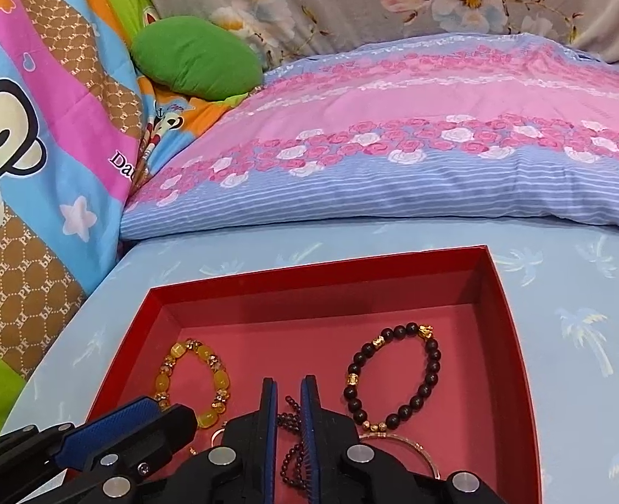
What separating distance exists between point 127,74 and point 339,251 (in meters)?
0.60

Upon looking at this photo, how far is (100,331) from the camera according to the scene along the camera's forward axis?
311 mm

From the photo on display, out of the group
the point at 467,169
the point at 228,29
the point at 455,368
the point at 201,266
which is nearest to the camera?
the point at 455,368

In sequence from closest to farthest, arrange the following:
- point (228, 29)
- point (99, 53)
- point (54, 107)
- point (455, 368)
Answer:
point (455, 368)
point (54, 107)
point (99, 53)
point (228, 29)

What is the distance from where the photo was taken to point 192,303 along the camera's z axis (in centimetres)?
24.7

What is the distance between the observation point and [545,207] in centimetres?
23.6

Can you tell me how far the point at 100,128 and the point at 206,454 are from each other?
0.55 m

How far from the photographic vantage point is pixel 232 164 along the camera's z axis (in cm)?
43.7

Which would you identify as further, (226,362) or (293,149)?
(293,149)

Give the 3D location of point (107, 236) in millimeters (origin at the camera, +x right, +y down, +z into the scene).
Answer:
(-279, -30, 415)

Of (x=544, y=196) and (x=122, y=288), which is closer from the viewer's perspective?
(x=544, y=196)

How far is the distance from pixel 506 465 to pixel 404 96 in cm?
50.4

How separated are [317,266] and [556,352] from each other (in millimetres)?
161

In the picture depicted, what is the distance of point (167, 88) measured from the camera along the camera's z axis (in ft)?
2.39

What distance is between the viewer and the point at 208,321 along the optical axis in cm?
25.6

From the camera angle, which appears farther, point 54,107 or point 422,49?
point 422,49

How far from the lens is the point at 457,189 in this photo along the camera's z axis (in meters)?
0.27

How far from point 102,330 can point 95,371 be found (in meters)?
0.06

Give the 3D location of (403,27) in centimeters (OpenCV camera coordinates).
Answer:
(28.2, -67.1, 82.1)

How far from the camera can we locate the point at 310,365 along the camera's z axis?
20.9cm

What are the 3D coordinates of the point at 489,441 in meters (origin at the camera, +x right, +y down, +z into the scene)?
(0.095, 0.092, 0.138)

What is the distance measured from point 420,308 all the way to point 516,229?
0.403ft

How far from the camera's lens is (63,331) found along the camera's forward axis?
1.072ft
